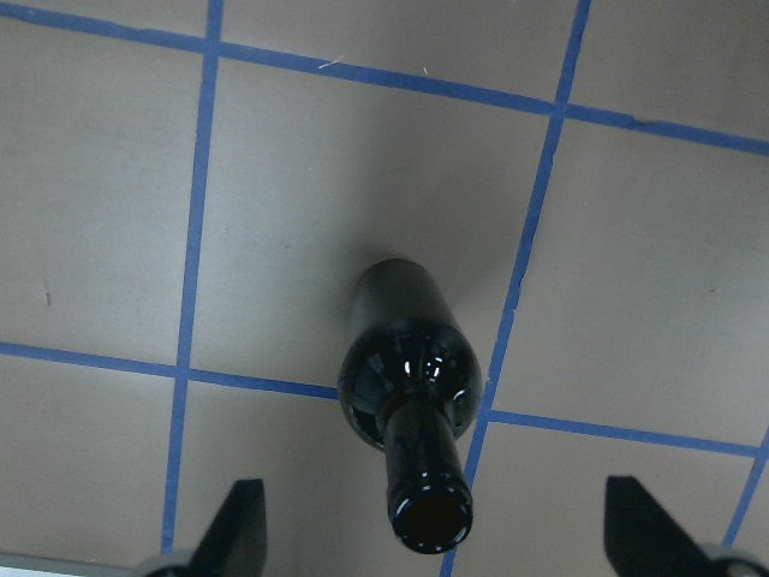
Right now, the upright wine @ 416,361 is 9.9 cm from the gripper tips.
